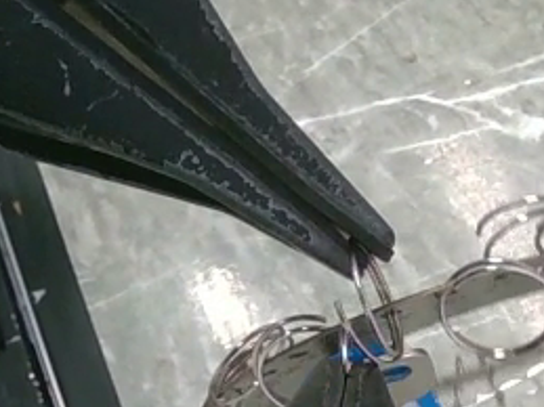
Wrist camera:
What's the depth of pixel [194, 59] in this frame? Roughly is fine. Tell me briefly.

Estimated at 12 cm.

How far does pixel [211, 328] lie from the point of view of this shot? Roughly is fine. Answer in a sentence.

I'd estimate 44 cm.

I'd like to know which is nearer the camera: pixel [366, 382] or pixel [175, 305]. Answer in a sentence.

Pixel [366, 382] is closest.

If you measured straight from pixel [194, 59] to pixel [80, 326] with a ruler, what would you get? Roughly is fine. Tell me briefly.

Somewhere around 37 cm.

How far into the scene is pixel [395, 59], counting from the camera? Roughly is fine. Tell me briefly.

Somewhere near 47 cm.

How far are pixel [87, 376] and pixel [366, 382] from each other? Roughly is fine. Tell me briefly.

~36 cm

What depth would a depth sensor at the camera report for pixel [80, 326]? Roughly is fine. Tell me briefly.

Around 47 cm.

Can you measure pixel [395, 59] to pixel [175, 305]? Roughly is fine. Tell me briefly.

Close to 18 cm.

